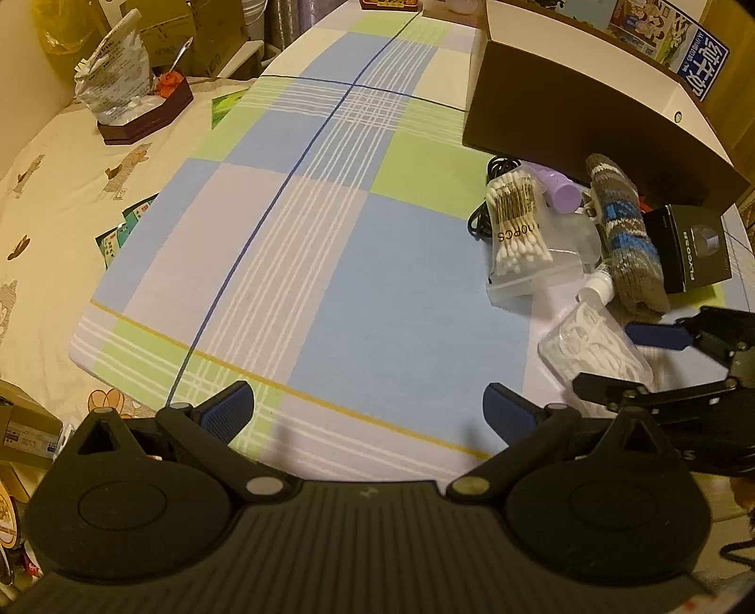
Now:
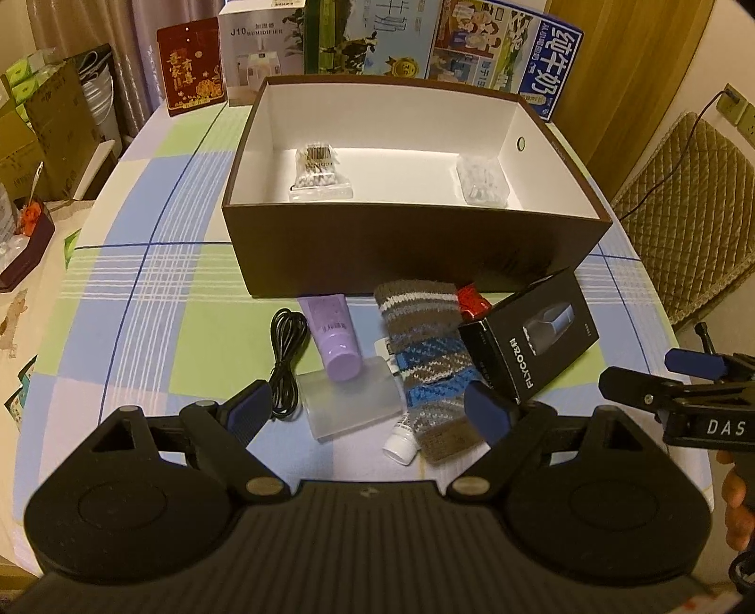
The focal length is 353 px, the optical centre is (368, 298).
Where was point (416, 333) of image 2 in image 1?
[623, 193]
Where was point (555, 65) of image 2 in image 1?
[704, 71]
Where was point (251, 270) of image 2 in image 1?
[481, 112]
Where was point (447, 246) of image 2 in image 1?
[640, 147]
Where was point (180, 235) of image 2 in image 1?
[388, 86]
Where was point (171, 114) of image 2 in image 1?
[364, 7]
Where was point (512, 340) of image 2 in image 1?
[685, 233]
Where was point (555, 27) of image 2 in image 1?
[708, 38]
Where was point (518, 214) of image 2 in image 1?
[694, 140]
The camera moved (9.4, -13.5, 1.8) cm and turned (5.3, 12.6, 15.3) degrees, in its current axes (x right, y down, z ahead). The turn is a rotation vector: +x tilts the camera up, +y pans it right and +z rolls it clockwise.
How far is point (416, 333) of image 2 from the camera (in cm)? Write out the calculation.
Match in image 1: (623, 193)
Lens distortion: too large to triangulate
Depth ~ 25.5 cm
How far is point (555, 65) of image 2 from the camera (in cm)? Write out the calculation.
Match in image 1: (704, 71)
Lens distortion: too large to triangulate
Depth ~ 48.2 cm
